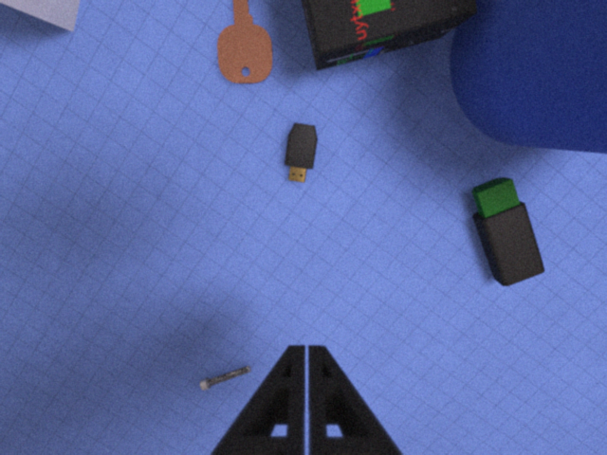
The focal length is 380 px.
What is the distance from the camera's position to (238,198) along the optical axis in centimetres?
18.9

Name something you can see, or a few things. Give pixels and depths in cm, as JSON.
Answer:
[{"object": "plug", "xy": [301, 151], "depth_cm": 17.7}, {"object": "key", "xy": [245, 48], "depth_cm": 16.9}, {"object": "bolt", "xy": [224, 377], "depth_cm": 21.0}]

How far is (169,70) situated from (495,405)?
24.9cm

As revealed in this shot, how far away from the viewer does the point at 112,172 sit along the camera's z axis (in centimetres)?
18.7

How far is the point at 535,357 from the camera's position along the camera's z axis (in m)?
0.209

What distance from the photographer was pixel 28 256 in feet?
0.652

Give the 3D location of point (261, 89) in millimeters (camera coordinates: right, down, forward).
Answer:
(-20, -64, 176)

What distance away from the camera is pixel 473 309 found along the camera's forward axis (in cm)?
20.3

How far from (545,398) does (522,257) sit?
3.80 inches

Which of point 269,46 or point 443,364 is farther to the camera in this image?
point 443,364

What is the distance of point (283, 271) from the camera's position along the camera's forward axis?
0.652ft

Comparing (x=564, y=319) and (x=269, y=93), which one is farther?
(x=564, y=319)

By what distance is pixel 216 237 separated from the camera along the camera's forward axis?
0.194 m

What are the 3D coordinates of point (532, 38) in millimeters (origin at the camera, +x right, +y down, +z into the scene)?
(66, -54, 109)

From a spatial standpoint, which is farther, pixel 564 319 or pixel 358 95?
pixel 564 319

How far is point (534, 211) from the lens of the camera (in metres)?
0.189

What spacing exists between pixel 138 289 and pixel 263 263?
0.069 m

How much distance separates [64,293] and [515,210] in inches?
9.13
